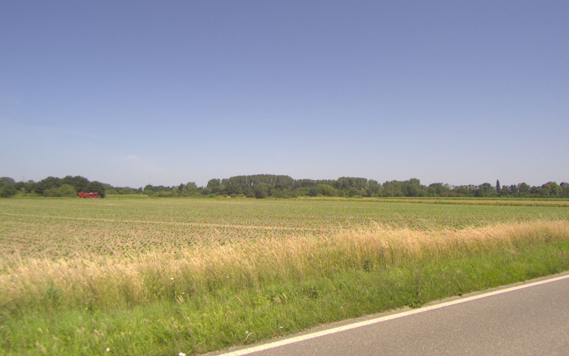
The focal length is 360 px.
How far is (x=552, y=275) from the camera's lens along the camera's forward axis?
282 inches

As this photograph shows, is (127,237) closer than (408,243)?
No

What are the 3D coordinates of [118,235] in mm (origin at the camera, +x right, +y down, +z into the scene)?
(-10044, 3317, 21212)

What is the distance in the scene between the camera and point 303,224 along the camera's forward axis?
2951 centimetres

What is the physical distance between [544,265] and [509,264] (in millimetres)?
1353

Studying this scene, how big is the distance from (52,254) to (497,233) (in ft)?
48.1

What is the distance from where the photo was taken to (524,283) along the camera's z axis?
646 centimetres

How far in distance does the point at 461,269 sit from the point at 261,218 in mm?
31584

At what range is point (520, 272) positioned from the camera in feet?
23.2

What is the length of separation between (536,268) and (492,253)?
1385mm

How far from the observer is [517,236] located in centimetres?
1088

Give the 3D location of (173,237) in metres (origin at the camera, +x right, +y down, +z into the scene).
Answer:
(-6.01, 3.07, 19.13)

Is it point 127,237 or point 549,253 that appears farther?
point 127,237

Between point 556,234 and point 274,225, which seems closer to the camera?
point 556,234

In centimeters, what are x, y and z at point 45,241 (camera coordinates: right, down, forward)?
(-1174, 300, 1713)

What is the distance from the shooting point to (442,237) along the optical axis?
31.0ft

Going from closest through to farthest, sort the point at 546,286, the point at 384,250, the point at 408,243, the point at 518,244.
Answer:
1. the point at 546,286
2. the point at 384,250
3. the point at 408,243
4. the point at 518,244

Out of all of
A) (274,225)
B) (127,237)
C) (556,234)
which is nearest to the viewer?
(556,234)

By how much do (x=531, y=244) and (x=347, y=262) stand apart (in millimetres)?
5297

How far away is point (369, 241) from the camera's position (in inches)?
319

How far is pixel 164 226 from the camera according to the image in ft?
95.0

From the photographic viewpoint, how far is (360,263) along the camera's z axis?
23.5 ft

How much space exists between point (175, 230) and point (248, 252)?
1768 centimetres
